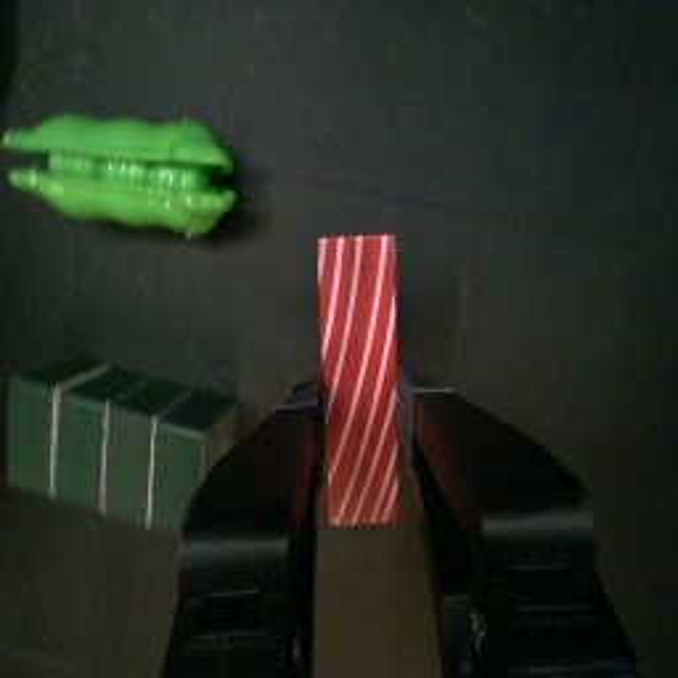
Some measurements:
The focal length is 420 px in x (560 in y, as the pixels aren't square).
**whether the point @ [358, 374] is farther from the viewer than the point @ [109, 438]
Answer in JSON.**
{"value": false}

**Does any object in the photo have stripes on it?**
Yes, it does.

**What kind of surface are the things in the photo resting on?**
They are on a plain, dark surface.

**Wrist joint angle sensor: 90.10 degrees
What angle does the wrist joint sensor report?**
90.10 degrees

**Need depth of the point at [554, 231] from the camera. In centimeters, please. Answer in JSON.**
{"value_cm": 17.2}

**Please report the distance between the lens and the peas @ [125, 173]. In centimeters, please. Answer in JSON.**
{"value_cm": 17.0}

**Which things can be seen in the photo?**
A toy pea pod, a red striped block, a dark green block with pale lines, and black gripper fingers

**What's the distance between the point @ [358, 374] and the peas @ [125, 173], in centimeters? Answer in JSON.**
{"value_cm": 11.9}

